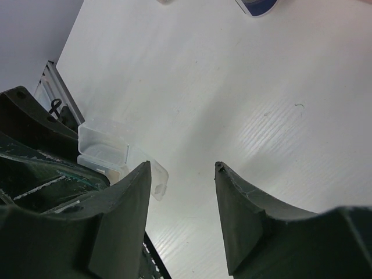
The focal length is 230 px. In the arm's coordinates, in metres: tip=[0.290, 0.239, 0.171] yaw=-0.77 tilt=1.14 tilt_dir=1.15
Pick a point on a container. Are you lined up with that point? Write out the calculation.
Container: pixel (105, 148)
Spot straight below the gripper: (261, 167)
Error right in the image: about -0.058 m
Error up in the image: about 0.014 m
Image right, in the arm's axes = (cos(yaw), sin(yaw)) = (cos(-0.77), sin(-0.77)) = (0.718, -0.696)
Image up, in the arm's axes = (-sin(yaw), cos(yaw)) = (0.696, 0.718)
Move = error right * image right + error up * image up = -0.058 * (0.718, -0.696) + 0.014 * (0.696, 0.718) = (-0.032, 0.050) m
New position = tip + move = (0.290, 0.239) + (-0.032, 0.050) = (0.258, 0.289) m
Length of the move = sqrt((-0.032)^2 + 0.050^2) = 0.059 m
Lined up (within 0.02 m)? 0.059 >= 0.02, so no
